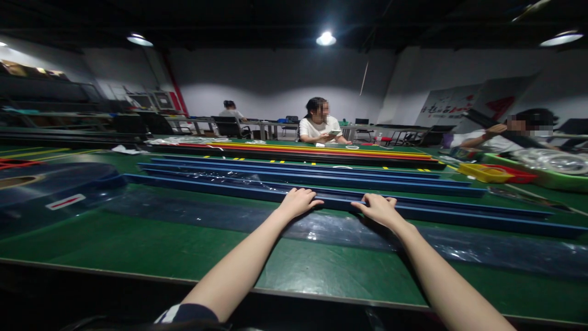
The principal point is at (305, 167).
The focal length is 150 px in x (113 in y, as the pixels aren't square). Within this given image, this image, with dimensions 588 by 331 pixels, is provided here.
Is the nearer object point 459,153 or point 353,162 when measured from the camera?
point 353,162

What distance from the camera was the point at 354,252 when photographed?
284 mm

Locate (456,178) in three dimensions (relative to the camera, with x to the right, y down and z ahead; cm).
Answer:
(71.4, 6.8, 68.8)

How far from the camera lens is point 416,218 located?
37.5cm

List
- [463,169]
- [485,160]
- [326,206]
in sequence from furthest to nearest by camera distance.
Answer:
1. [485,160]
2. [463,169]
3. [326,206]

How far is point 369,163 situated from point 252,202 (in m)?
0.658

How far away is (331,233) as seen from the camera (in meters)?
0.323

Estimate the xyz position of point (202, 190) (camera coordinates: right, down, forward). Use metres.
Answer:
(-0.312, 0.095, 0.443)

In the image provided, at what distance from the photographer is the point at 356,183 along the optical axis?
20.76 inches

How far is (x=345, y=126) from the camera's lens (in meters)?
3.621

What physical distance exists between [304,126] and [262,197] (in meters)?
1.222

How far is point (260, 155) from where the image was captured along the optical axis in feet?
2.820

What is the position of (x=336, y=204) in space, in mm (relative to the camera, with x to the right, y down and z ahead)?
(85, 138, 402)

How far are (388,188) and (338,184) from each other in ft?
0.568

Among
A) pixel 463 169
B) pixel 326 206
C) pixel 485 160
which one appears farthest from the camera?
pixel 485 160

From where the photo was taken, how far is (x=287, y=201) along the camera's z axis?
1.156ft

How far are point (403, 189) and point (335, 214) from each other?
0.291 metres

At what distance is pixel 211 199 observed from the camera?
1.405 ft

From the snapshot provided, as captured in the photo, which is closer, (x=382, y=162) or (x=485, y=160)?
(x=382, y=162)

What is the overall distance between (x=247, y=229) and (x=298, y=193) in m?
0.160

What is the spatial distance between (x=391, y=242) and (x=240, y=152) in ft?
2.854

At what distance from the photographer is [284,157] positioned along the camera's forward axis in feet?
2.792
